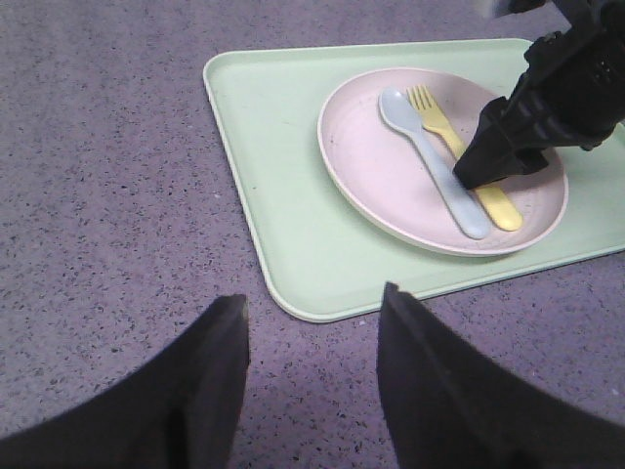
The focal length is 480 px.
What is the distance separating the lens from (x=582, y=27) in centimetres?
26.9

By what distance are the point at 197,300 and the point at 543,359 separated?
22.1cm

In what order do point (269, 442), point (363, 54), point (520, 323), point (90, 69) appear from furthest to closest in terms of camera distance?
point (363, 54)
point (90, 69)
point (520, 323)
point (269, 442)

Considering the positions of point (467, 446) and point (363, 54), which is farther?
point (363, 54)

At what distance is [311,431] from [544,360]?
158 millimetres

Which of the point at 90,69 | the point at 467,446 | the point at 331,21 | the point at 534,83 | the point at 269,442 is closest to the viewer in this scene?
the point at 467,446

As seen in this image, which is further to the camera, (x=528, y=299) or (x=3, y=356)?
(x=528, y=299)

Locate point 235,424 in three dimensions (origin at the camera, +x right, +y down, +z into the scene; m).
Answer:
(-0.017, 0.046, 0.106)

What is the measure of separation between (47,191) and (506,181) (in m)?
0.341

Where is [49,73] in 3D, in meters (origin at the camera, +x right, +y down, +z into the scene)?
(-0.214, -0.112, 0.391)

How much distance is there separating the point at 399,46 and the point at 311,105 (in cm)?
13.4

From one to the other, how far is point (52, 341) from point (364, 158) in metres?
0.248

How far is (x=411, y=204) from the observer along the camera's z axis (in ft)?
1.188

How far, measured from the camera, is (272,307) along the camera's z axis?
0.296 metres

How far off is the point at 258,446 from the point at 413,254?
16.1cm

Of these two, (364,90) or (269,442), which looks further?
(364,90)

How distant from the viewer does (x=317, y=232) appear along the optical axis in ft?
1.100

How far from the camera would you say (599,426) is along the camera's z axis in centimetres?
6.4

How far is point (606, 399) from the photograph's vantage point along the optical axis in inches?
11.70

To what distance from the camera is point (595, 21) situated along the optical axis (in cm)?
26.1

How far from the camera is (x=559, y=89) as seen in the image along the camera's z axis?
288mm

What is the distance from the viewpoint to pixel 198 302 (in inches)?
11.43

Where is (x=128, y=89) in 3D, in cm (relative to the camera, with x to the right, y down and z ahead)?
(-15.2, -10.1, 39.5)
